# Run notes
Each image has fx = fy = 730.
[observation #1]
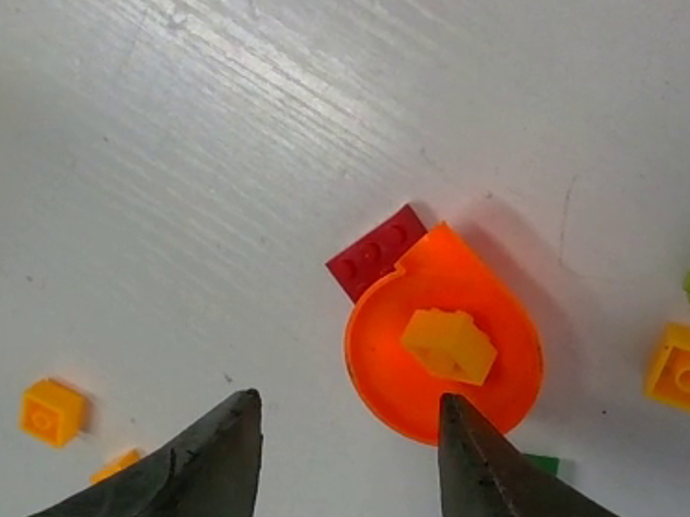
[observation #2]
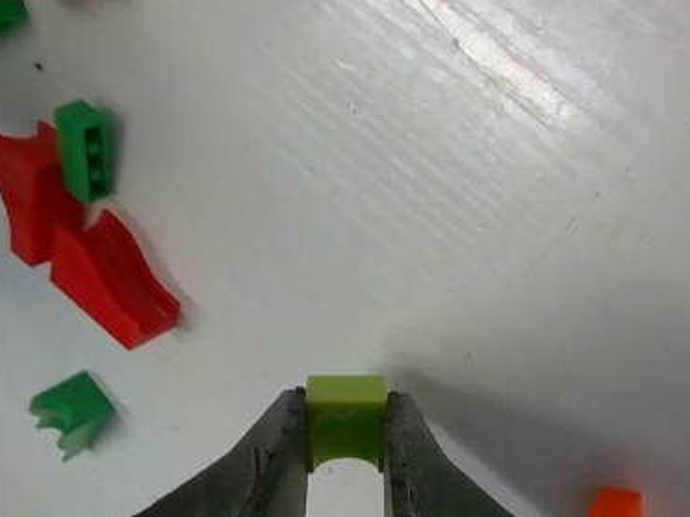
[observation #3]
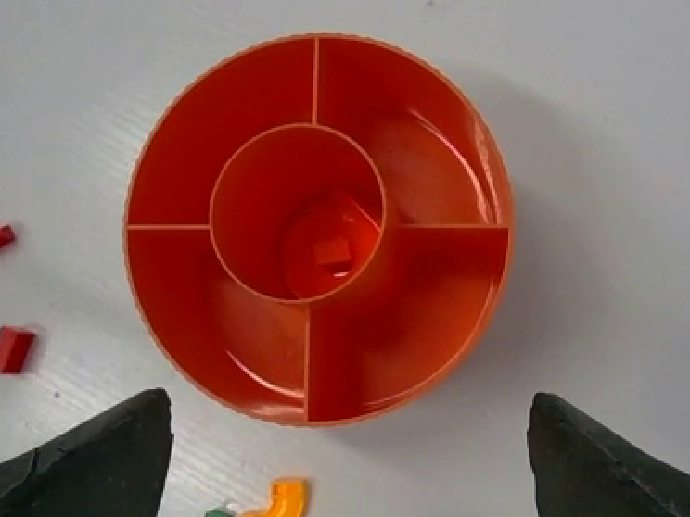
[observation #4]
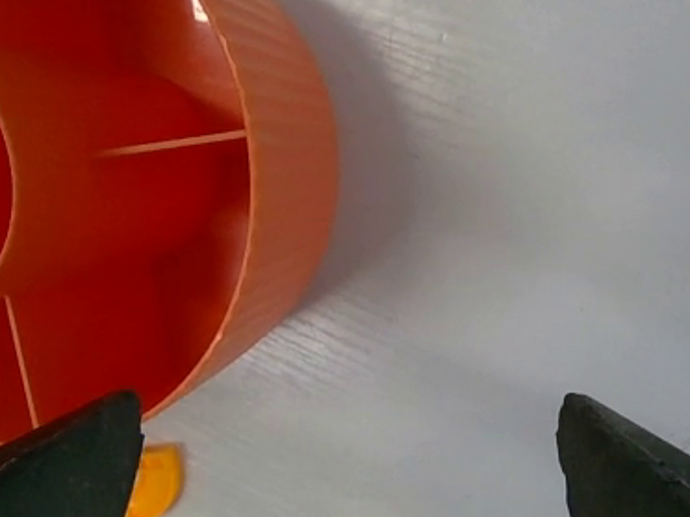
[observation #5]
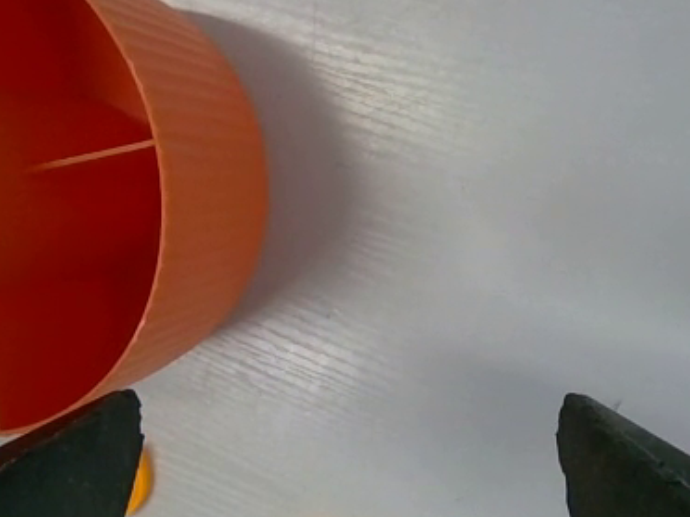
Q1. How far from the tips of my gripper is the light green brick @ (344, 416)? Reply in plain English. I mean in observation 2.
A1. Close to 0.007 metres.

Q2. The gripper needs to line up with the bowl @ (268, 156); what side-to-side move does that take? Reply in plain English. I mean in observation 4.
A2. Roughly 0.019 metres left.

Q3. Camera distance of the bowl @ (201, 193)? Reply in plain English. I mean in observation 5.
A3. Depth: 0.203 metres.

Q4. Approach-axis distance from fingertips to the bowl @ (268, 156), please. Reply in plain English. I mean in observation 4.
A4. 0.054 metres in the pointing direction.

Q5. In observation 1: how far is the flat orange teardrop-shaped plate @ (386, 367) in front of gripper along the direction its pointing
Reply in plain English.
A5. The flat orange teardrop-shaped plate @ (386, 367) is 0.025 metres ahead.

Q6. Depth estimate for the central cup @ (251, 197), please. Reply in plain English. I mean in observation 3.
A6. Approximately 0.277 metres.

